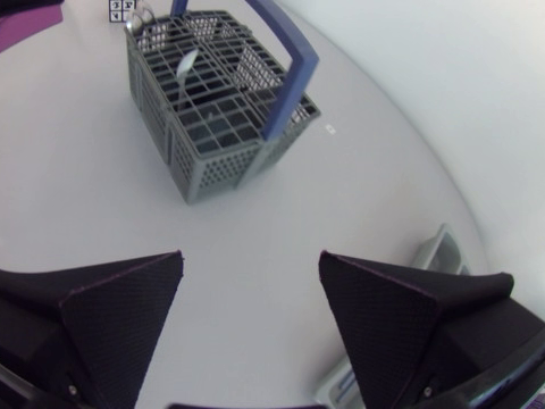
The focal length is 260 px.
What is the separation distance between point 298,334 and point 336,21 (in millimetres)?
689

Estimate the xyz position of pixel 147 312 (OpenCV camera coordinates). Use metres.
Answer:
(-0.041, 0.037, 0.073)

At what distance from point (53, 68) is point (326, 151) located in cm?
50.5

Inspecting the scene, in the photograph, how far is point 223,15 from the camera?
27.6 cm

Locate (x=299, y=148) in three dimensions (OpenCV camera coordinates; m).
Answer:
(0.042, -0.086, 0.391)

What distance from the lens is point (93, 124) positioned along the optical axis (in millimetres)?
282

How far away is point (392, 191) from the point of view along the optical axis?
440 millimetres

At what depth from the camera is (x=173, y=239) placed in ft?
0.914

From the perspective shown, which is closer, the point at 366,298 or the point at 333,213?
the point at 366,298

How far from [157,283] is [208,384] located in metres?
0.236

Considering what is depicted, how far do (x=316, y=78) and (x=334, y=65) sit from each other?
10.1 centimetres

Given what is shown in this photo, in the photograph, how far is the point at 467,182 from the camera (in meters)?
0.535

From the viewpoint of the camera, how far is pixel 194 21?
0.826 ft

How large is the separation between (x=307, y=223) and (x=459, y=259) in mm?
311

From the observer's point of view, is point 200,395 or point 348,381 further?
point 348,381

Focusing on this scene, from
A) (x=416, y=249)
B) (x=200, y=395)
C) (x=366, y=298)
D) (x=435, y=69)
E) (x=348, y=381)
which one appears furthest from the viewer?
(x=435, y=69)

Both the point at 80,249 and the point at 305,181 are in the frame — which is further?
the point at 305,181

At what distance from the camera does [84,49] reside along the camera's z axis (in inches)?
12.28

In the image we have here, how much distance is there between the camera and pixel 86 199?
0.251 m

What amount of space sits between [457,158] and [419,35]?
0.312 meters

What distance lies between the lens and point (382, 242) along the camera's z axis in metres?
0.390

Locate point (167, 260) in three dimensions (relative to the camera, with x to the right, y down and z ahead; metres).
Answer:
(-0.039, 0.022, 0.090)

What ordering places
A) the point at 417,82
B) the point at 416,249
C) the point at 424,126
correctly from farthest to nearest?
the point at 424,126 > the point at 417,82 > the point at 416,249
